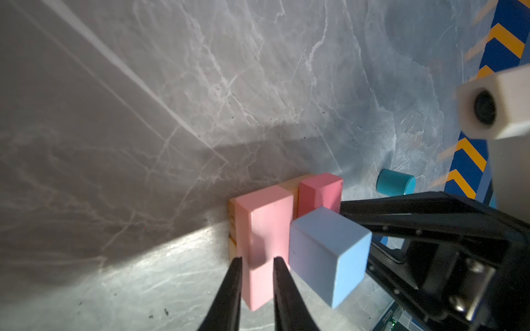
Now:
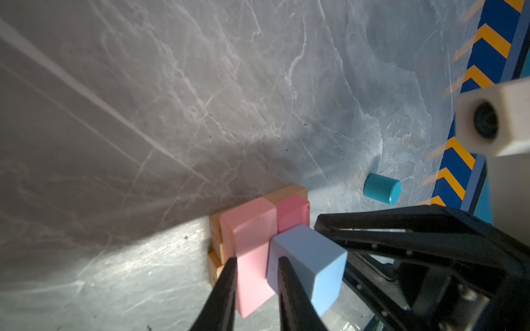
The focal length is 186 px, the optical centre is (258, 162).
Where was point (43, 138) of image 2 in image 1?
[74, 105]
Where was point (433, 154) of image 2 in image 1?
[444, 155]
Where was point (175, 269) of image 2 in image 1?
[193, 252]
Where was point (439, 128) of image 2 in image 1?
[450, 128]
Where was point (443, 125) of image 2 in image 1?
[455, 125]
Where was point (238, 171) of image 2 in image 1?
[257, 155]
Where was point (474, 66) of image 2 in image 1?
[486, 66]
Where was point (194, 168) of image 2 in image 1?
[216, 148]
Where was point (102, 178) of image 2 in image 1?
[128, 151]
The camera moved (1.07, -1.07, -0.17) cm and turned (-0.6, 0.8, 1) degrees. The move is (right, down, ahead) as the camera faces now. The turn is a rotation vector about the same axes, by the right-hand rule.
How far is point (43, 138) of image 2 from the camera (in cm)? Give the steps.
Same point in image 1: (74, 105)
Lens distortion: small
Without the rotation = (74, 105) rotated by (0.6, -0.8, -1) degrees = (67, 105)
Disparity in y = 105 - 138 = -33 px
Pixels from centre = 105 - 162 = -57 px
Depth = (focal length * move down - pixels from centre * move ahead) / disparity = (186 * (-1.07) - (-57) * (-0.17)) / (-33) = (-199.02 - 9.69) / (-33) = -208.71 / (-33) = 6.3 cm
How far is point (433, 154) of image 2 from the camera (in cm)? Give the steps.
Same point in image 1: (444, 155)
Lens distortion: small
Without the rotation = (444, 155) rotated by (0.6, -0.8, -1) degrees = (439, 150)
Disparity in x = 439 - 433 = 6 px, too small to triangulate
Depth ≈ 41.1 cm
